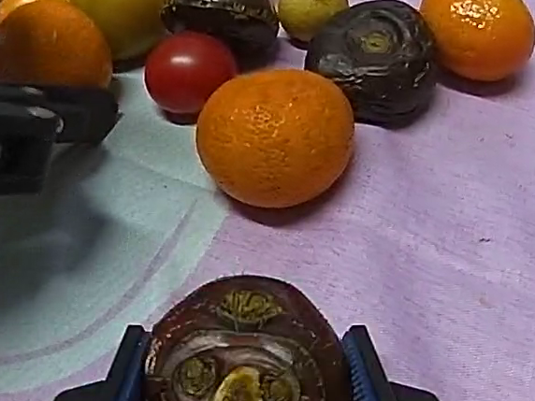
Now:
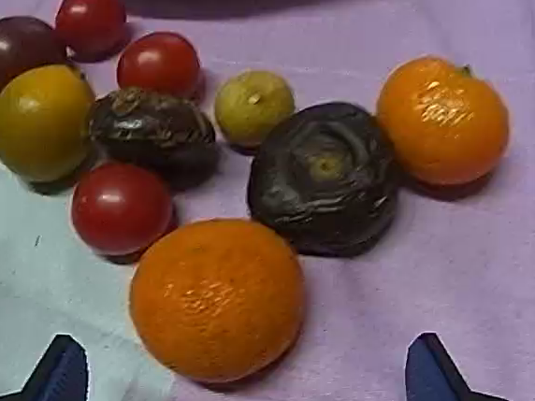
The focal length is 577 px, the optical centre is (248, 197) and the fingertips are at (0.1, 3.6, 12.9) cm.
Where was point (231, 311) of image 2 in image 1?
[292, 124]
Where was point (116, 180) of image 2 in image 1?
[190, 45]
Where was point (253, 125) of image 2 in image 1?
[312, 18]
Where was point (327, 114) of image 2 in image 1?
[378, 6]
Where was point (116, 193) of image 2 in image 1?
[189, 55]
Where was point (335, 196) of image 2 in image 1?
[383, 65]
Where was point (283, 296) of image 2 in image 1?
[339, 122]
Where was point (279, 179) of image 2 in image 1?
[334, 50]
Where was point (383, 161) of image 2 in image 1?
[425, 43]
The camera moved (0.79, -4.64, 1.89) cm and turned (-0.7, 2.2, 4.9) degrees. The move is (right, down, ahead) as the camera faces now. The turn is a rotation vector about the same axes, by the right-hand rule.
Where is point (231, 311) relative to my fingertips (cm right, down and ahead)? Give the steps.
Match in image 1: (292, 124)
Lens distortion: small
Without the rotation = (292, 124) rotated by (0.7, -2.2, -4.9) degrees = (263, 114)
Disparity in y = 114 - 311 = -197 px
Pixels from centre = 114 - 197 = -83 px
Depth = (focal length * move down - pixels from centre * move ahead) / disparity = (577 * (-4.64) - (-83) * 1.89) / (-197) = (-2677.28 - (-156.87)) / (-197) = -2520.41 / (-197) = 12.8 cm
Right of the camera = (x - centre x) * depth / focal length = (231 - 248) * 12.8 / 577 = -0.4 cm
Down from the camera = (y - centre y) * depth / focal length = (311 - 197) * 12.8 / 577 = 2.5 cm
Offset = (right, down, depth) - fingertips = (-0.4, 2.5, 12.8) - (0.1, 3.6, 12.9) = (-0.5, -1.1, -0.1) cm
Would the fingertips close on that exact spot? maybe
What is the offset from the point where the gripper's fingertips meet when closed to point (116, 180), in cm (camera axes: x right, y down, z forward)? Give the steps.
Match in image 1: (190, 45)
Lens distortion: small
Without the rotation = (190, 45) rotated by (0.7, -2.2, -4.9) degrees = (154, 43)
Disparity in y = 43 - 180 = -137 px
Pixels from centre = 43 - 197 = -154 px
Depth = (focal length * move down - pixels from centre * move ahead) / disparity = (577 * (-4.64) - (-154) * 1.89) / (-137) = (-2677.28 - (-291.06)) / (-137) = -2386.22 / (-137) = 17.4 cm
Right of the camera = (x - centre x) * depth / focal length = (116 - 248) * 17.4 / 577 = -4.0 cm
Down from the camera = (y - centre y) * depth / focal length = (180 - 197) * 17.4 / 577 = -0.5 cm
Offset = (right, down, depth) - fingertips = (-4.0, -0.5, 17.4) - (0.1, 3.6, 12.9) = (-4.1, -4.1, 4.5) cm
Would the fingertips close on that exact spot? no
